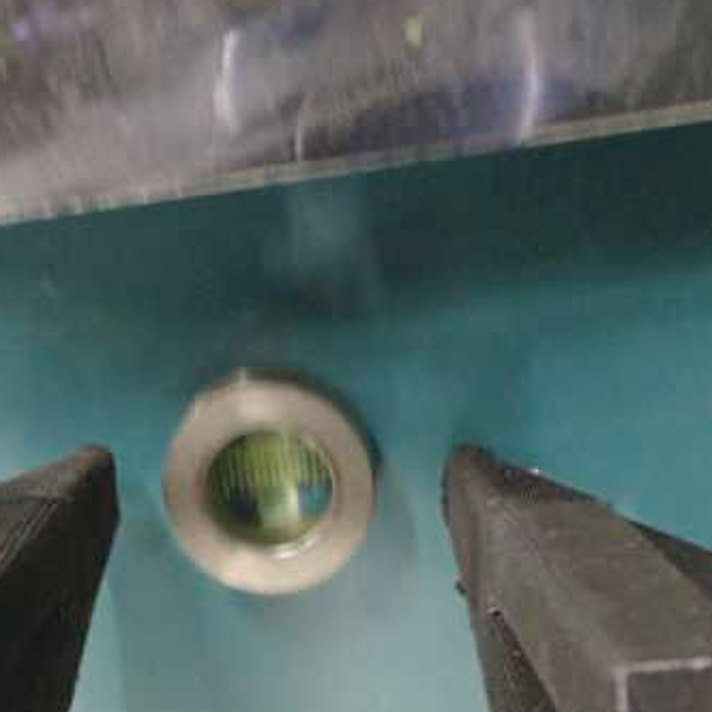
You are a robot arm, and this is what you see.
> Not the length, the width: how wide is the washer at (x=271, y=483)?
Roughly 2.6 centimeters.
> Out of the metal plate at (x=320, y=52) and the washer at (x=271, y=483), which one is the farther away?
The washer.
